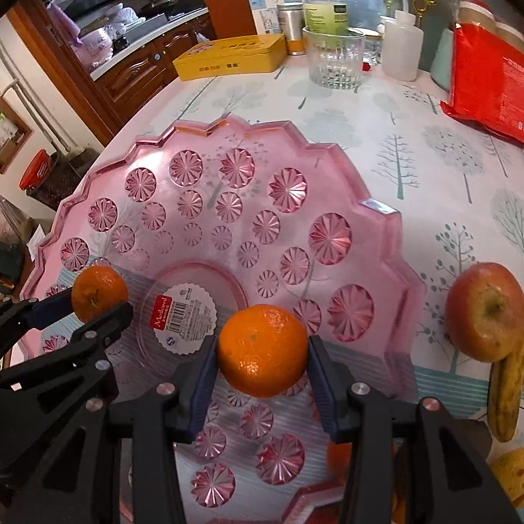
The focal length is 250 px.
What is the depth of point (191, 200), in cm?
18.1
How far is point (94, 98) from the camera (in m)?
0.628
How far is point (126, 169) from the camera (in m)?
0.170
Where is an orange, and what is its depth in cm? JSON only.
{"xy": [261, 341], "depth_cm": 10.2}
